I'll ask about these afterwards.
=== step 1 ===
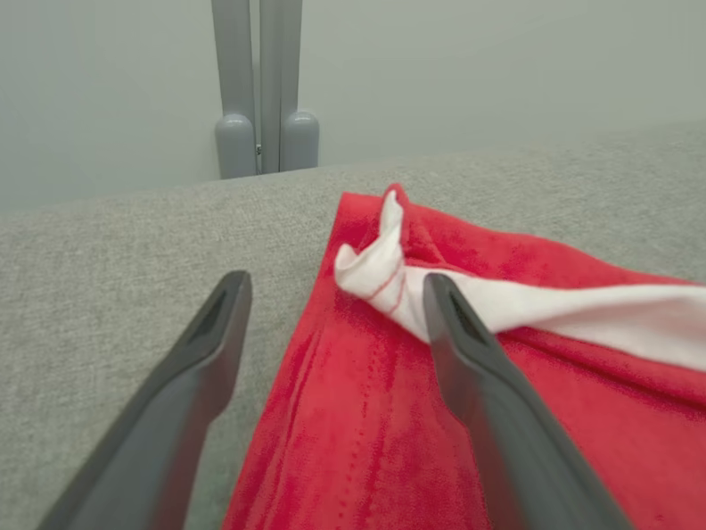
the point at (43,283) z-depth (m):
0.120
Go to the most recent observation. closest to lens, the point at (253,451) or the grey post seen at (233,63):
point at (253,451)
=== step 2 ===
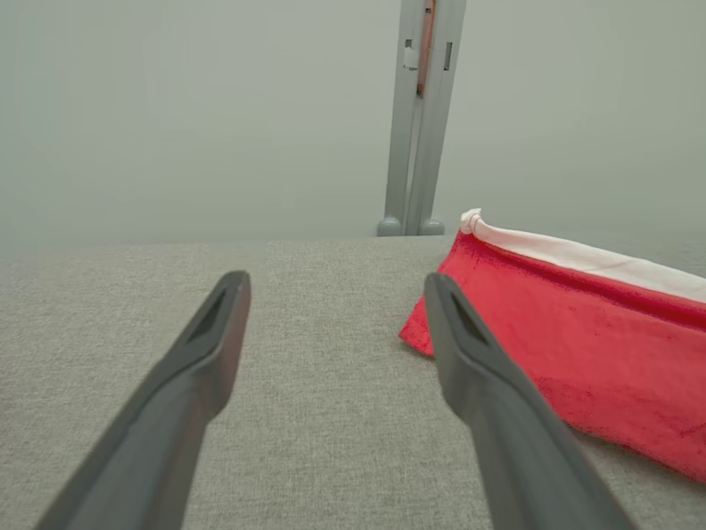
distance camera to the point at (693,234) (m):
0.435
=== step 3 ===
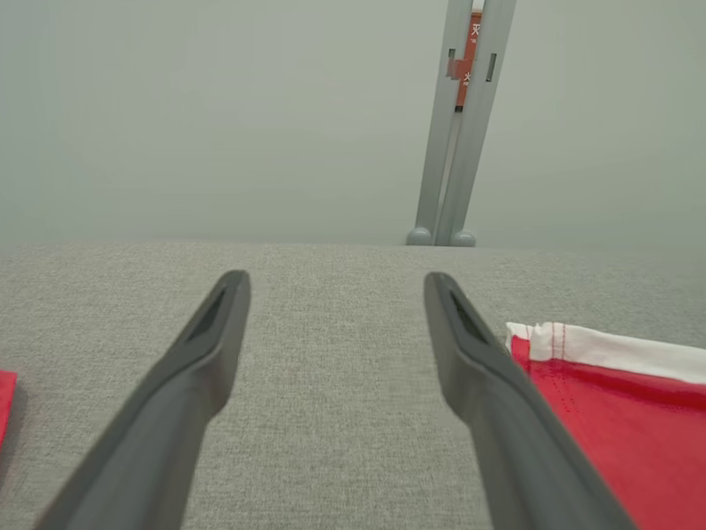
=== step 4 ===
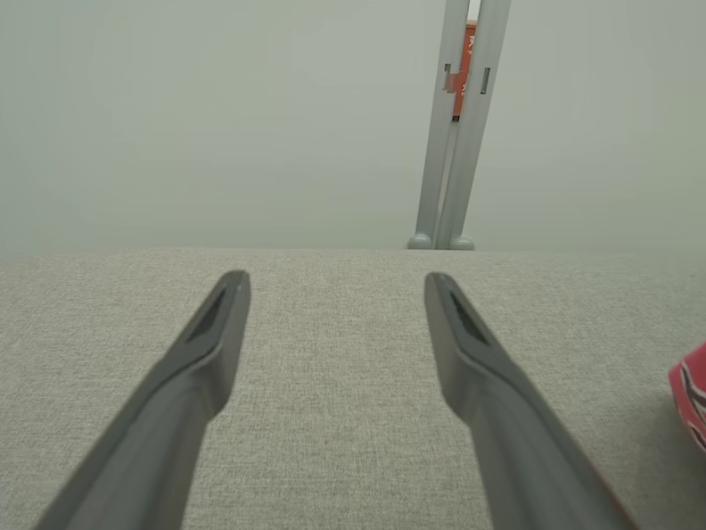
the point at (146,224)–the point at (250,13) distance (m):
0.359
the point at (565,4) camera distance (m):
0.567
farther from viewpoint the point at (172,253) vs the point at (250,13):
point at (250,13)
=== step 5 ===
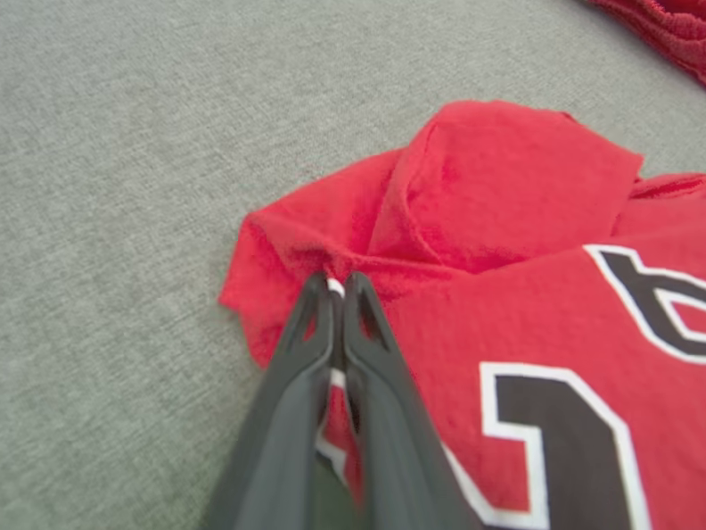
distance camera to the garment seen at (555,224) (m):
0.112
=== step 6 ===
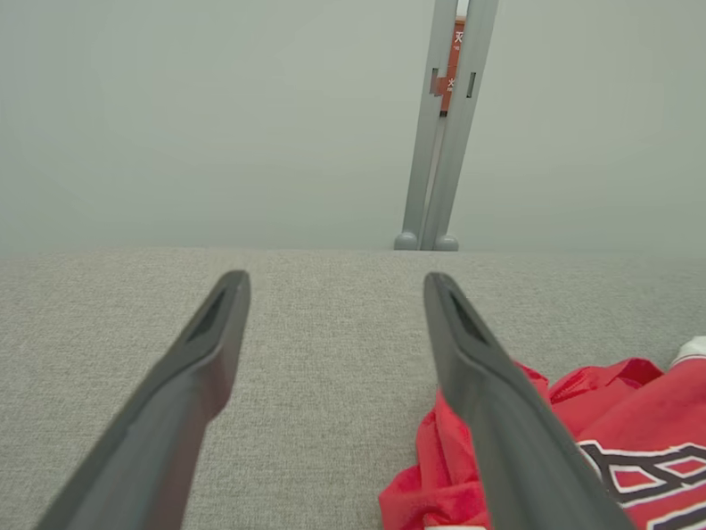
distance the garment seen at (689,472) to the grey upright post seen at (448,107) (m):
0.559
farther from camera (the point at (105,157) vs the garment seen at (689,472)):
point at (105,157)
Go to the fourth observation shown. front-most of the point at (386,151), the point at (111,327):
point at (111,327)
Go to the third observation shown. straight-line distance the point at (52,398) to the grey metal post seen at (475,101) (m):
0.584
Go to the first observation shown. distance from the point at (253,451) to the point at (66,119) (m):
0.405
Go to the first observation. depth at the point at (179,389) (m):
0.070
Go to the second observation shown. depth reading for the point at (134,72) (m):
0.546
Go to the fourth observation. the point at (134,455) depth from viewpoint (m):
0.059
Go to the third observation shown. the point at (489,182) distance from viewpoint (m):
0.663
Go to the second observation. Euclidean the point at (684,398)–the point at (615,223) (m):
0.632
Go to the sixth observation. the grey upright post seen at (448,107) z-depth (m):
0.645
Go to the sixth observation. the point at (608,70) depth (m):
0.633
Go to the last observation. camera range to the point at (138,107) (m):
0.600
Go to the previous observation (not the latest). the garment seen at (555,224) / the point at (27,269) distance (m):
0.129
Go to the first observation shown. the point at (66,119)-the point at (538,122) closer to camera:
point at (66,119)
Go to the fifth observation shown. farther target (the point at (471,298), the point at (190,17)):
point at (190,17)
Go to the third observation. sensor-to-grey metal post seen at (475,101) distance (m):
0.602
